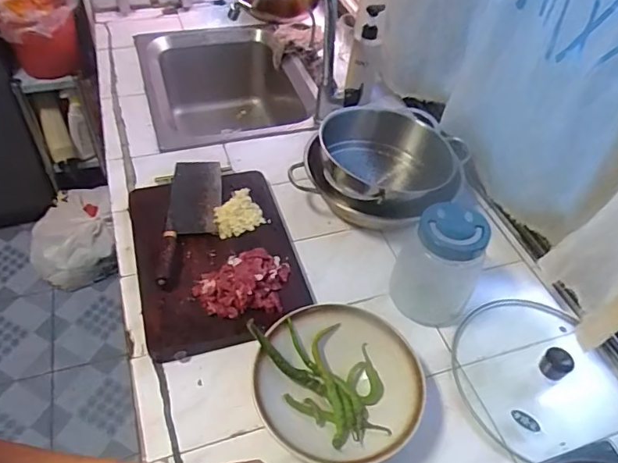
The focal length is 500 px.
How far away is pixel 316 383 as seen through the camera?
0.679m

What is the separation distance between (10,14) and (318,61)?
2.603 ft

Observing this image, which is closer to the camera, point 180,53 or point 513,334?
point 513,334

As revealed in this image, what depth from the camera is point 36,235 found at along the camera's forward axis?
1.510 metres

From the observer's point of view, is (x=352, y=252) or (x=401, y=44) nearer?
(x=352, y=252)

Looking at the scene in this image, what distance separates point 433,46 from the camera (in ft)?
3.338

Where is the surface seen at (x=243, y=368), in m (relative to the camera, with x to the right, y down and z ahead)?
(-0.091, 0.190, 0.699)

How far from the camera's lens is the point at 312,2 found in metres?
1.373

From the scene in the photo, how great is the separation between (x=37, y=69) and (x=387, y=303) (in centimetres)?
114.4

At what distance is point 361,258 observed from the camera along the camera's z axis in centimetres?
86.6

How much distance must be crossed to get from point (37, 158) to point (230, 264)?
3.589ft

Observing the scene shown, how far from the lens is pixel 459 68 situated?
980mm

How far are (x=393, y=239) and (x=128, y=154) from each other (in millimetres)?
547

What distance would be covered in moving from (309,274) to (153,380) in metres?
0.298

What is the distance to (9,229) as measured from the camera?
1.658 meters

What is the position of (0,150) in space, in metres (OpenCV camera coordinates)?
(-0.933, -0.245, 1.492)

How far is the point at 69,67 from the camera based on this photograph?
133.7 cm

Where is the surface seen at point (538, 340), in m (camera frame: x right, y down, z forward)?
(0.349, 0.166, 0.770)

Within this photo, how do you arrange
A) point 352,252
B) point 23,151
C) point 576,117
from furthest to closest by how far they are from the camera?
1. point 23,151
2. point 352,252
3. point 576,117

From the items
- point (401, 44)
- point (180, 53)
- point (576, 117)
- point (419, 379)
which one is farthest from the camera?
point (180, 53)

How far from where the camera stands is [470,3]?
0.905m

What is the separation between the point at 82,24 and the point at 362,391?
1255 millimetres
